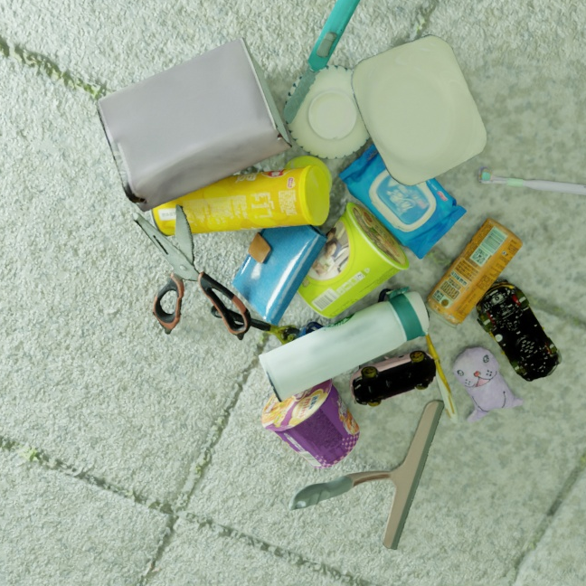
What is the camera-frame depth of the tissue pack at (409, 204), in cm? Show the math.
Edges: (361, 154), (443, 235)
Real size across the view ≈ 14.8 cm
Size in pixels = √((443 - 361)² + (235 - 154)²) = 115 px
Focal length ≈ 830 px
Depth = focal length × real size / size in pixels = 830 × 14.8 / 115 = 106.8 cm
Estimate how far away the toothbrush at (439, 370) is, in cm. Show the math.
Edges: (428, 333), (454, 418)
Real size across the view ≈ 12.3 cm
Size in pixels = √((454 - 428)² + (418 - 333)²) = 89 px
Depth = focal length × real size / size in pixels = 830 × 12.3 / 89 = 114.7 cm
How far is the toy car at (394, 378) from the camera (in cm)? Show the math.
Edges: (352, 392), (435, 364)
Real size across the view ≈ 11.9 cm
Size in pixels = √((435 - 352)² + (392 - 364)²) = 88 px
Depth = focal length × real size / size in pixels = 830 × 11.9 / 88 = 112.2 cm
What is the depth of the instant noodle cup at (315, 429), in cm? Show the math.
Edges: (292, 396), (333, 465)
Real size across the view ≈ 10.8 cm
Size in pixels = √((333 - 292)² + (465 - 396)²) = 80 px
Depth = focal length × real size / size in pixels = 830 × 10.8 / 80 = 112.0 cm
